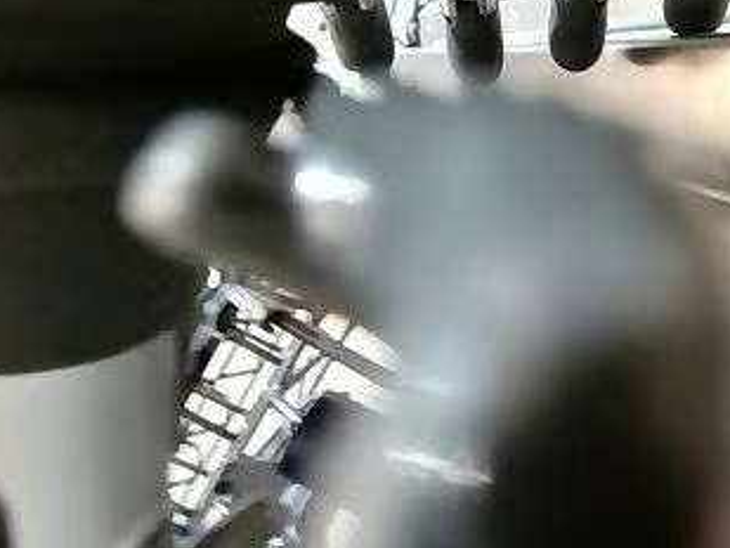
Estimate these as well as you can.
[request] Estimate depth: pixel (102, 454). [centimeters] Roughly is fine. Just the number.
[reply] 16
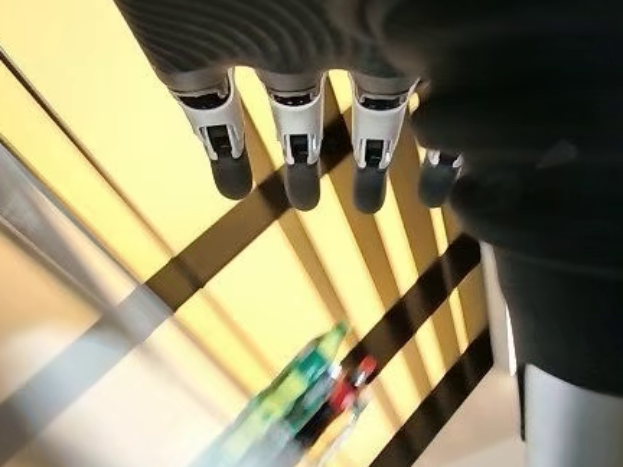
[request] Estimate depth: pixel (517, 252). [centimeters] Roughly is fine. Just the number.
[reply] 7
